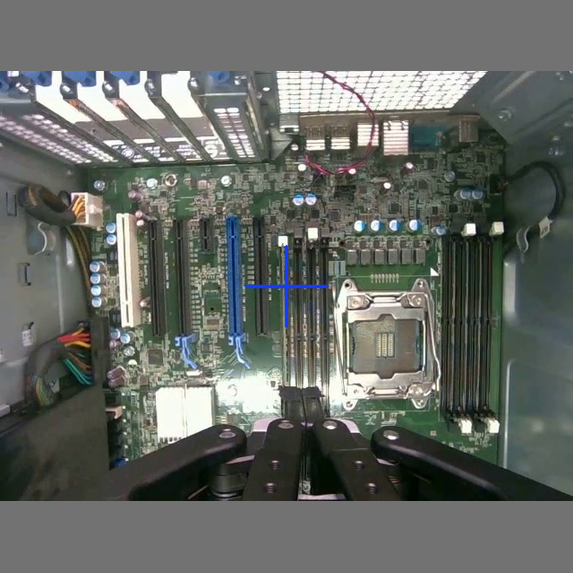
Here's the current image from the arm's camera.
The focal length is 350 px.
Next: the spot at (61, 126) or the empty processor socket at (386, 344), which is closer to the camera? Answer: That's the spot at (61, 126).
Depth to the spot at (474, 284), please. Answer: It's 0.270 m away.
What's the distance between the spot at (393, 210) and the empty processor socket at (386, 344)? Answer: 0.104 m
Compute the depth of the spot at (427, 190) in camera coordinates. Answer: Depth: 0.270 m.
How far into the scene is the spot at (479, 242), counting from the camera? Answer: Close to 0.265 m.
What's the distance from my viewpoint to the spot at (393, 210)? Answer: Maybe 0.270 m.
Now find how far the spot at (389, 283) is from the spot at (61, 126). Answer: Somewhere around 0.238 m.
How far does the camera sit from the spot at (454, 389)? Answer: The camera is 0.276 m from the spot at (454, 389).
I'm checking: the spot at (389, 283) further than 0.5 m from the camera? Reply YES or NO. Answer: NO
